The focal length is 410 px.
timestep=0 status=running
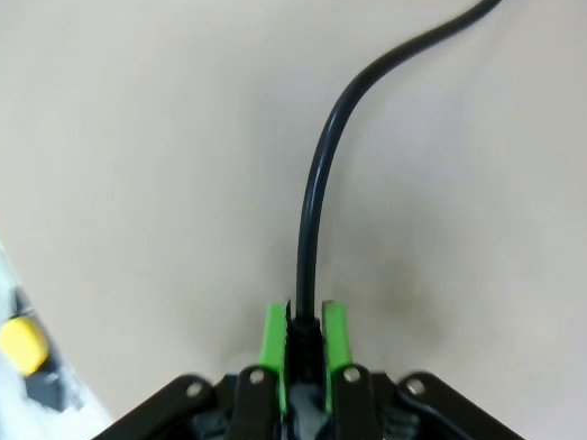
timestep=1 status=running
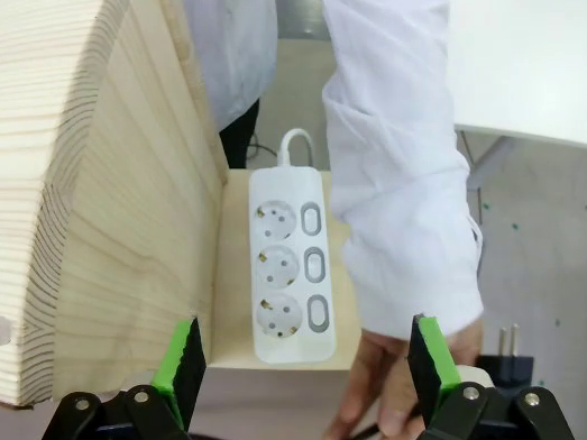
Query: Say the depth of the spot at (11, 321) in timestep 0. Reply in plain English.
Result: The distance between the lens and the spot at (11, 321) in timestep 0 is 358 millimeters.
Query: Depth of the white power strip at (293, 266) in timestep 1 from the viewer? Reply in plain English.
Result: Measured from the camera, the white power strip at (293, 266) in timestep 1 is 350 millimeters away.
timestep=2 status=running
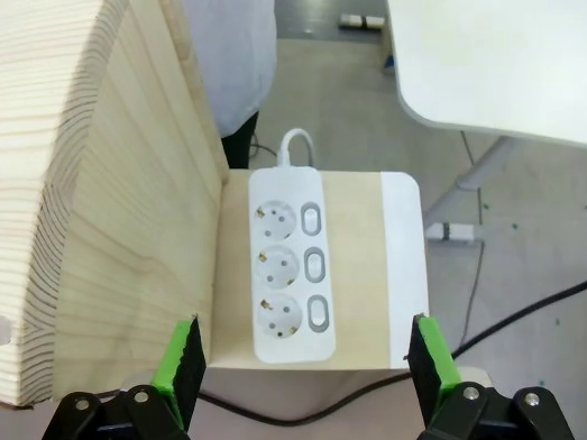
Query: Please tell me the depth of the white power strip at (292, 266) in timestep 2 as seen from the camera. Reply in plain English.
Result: Looking through the camera, the white power strip at (292, 266) in timestep 2 is about 350 millimeters away.
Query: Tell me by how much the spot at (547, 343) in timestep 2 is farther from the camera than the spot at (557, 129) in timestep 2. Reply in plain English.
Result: The distance from the camera to the spot at (547, 343) in timestep 2 exceeds that to the spot at (557, 129) in timestep 2 by 730 millimeters.
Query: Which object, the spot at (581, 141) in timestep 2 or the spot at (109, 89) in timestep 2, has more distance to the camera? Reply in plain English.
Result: Comparing the spot at (109, 89) in timestep 2 and the spot at (581, 141) in timestep 2, the more distant object is the spot at (581, 141) in timestep 2.
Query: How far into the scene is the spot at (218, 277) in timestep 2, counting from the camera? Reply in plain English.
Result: The range from the camera to the spot at (218, 277) in timestep 2 is 387 millimeters.
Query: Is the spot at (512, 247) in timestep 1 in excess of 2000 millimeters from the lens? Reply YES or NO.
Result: NO
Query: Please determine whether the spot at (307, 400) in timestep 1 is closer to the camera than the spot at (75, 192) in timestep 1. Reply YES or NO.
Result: NO
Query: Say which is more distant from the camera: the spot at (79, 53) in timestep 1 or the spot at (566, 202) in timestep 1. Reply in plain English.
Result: Of the spot at (79, 53) in timestep 1 and the spot at (566, 202) in timestep 1, the more distant from the viewpoint is the spot at (566, 202) in timestep 1.
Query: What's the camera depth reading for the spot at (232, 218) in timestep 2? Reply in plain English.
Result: The spot at (232, 218) in timestep 2 has a depth from the camera of 406 millimeters.
